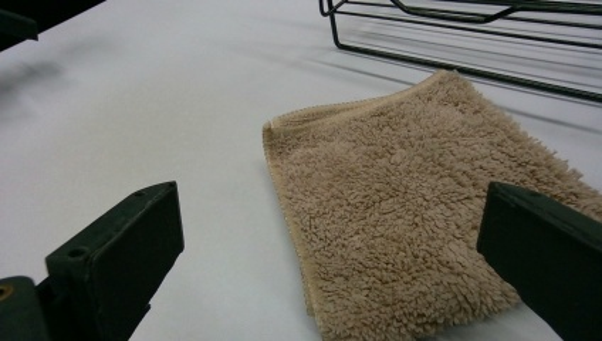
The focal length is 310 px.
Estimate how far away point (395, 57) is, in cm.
25.0
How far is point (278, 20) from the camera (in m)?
0.343
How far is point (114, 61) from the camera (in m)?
0.374
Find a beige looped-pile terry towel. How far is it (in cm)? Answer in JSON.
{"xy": [385, 164], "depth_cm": 17.0}
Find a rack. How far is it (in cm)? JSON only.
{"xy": [534, 37], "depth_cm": 22.5}
